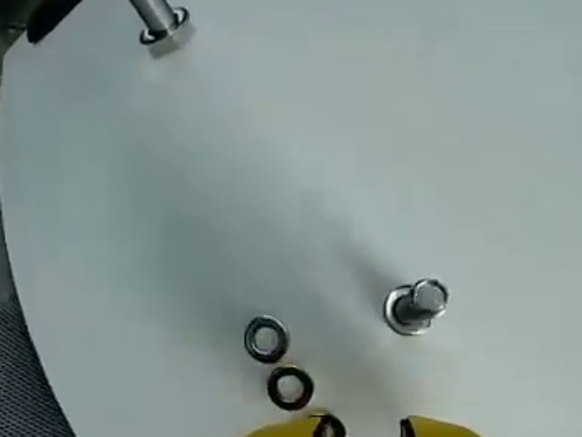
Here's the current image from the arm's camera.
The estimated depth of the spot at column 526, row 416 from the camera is 0.10 m.
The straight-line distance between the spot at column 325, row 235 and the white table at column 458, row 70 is 0.11 m.
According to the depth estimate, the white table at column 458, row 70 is 0.16 m from the camera.
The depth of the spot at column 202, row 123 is 0.18 m.
